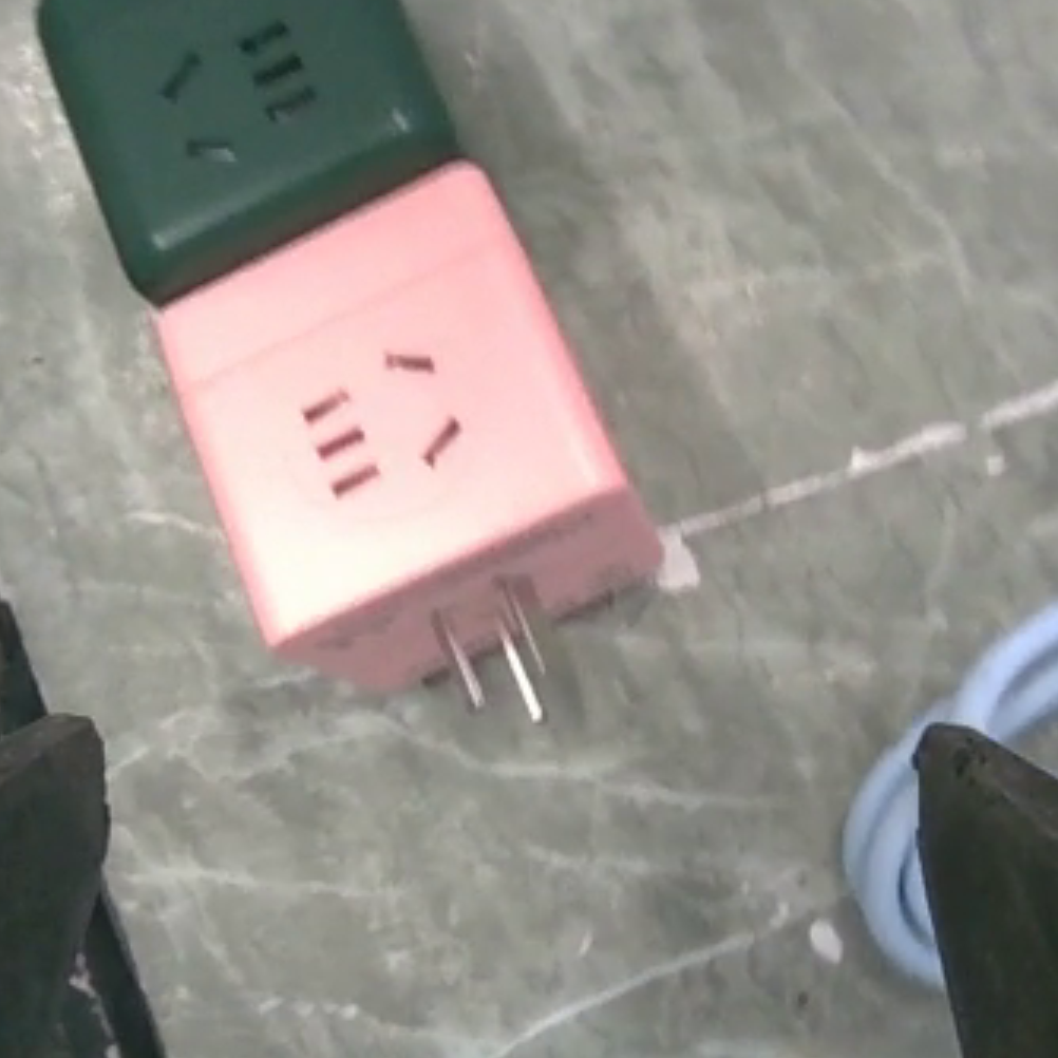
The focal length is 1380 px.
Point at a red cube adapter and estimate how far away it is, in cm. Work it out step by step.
Pixel: (416, 476)
Opposite edges: (238, 560), (588, 396)
Size in pixels = √((588 − 238)² + (560 − 396)²) = 387 px
True size ≈ 5.8 cm
Depth = focal length × true size / size in pixels = 1380 × 5.8 / 387 = 20.7 cm
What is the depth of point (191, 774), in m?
0.28
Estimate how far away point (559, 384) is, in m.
0.20
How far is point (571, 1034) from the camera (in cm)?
27.1
